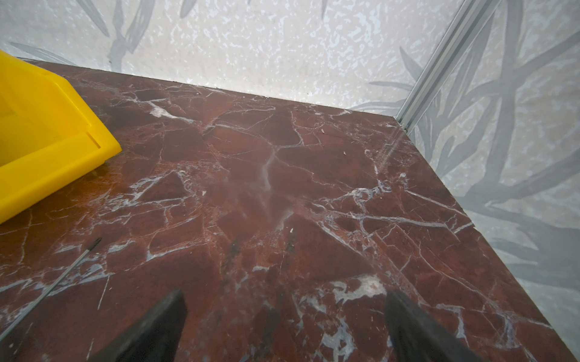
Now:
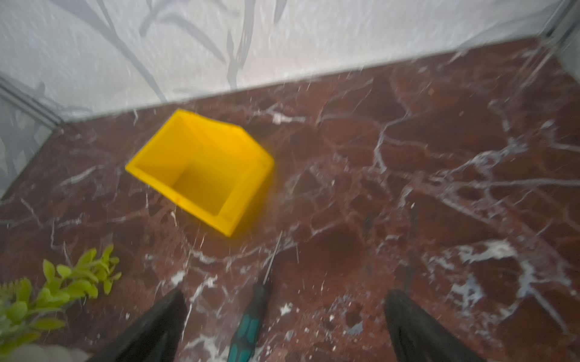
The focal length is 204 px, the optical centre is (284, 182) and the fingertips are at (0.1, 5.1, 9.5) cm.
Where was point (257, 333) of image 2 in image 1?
out of view
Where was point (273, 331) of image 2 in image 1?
out of view
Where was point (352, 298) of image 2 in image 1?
out of view
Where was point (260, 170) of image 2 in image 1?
[87, 150]
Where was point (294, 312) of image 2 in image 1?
out of view
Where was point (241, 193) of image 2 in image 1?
[28, 172]
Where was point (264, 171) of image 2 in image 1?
[93, 153]
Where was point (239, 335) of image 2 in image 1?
out of view
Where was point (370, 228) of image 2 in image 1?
[235, 255]
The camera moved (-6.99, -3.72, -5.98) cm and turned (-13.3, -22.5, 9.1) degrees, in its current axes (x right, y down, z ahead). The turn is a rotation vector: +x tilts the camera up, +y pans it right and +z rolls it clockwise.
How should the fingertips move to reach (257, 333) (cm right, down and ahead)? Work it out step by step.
Same point in image 1: out of view, so can't triangulate
Estimated depth ≈ 22.3 cm
Right of the camera ≈ -3.0 cm
Down from the camera ≈ 15.6 cm
From the fingertips = (right, down, depth) − fingertips = (-3.0, 15.6, 22.3) − (0.1, 5.1, 9.5) = (-3.1, 10.5, 12.8) cm
Between the fingers? no
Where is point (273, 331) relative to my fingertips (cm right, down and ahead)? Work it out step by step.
Same point in image 1: out of view, so can't triangulate
Estimated depth ≈ 22.9 cm
Right of the camera ≈ -1.3 cm
Down from the camera ≈ 15.7 cm
From the fingertips = (right, down, depth) − fingertips = (-1.3, 15.7, 22.9) − (0.1, 5.1, 9.5) = (-1.4, 10.6, 13.4) cm
Between the fingers? no
